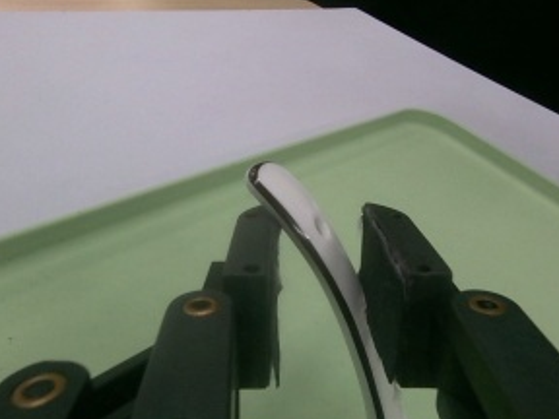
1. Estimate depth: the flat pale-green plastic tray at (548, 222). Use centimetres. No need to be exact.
28 cm
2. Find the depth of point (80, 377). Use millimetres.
57 mm
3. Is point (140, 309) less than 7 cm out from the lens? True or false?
false
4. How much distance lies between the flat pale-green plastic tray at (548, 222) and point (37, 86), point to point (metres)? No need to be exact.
0.34 m
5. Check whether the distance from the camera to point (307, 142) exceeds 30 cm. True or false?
false
